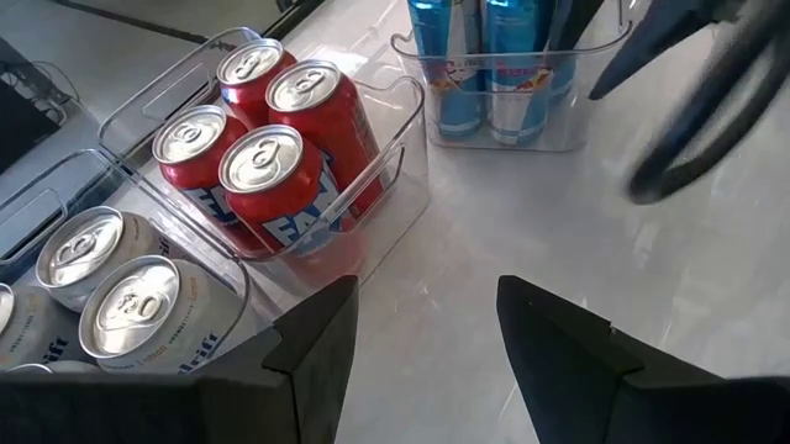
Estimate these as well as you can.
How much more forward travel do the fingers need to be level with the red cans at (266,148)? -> 14.9cm.
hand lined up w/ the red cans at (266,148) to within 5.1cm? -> No.
